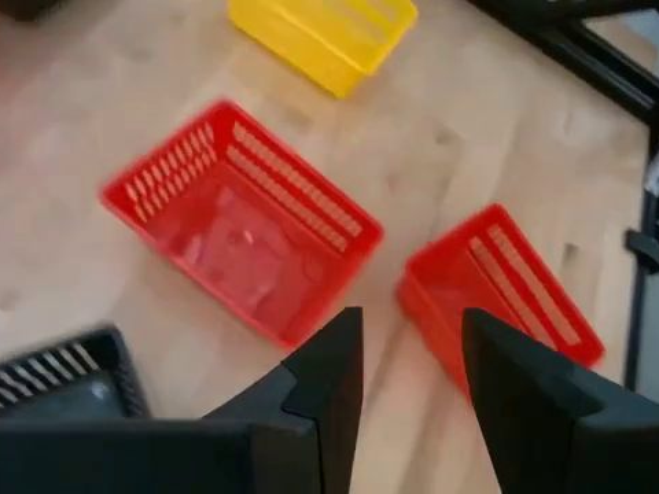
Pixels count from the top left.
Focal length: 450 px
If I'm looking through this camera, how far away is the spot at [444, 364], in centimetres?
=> 34.4
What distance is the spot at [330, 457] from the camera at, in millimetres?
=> 68
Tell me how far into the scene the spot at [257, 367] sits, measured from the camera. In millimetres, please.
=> 314
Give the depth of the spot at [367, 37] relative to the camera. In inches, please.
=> 17.4
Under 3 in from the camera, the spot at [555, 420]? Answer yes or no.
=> yes
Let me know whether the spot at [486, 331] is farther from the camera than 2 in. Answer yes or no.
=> yes
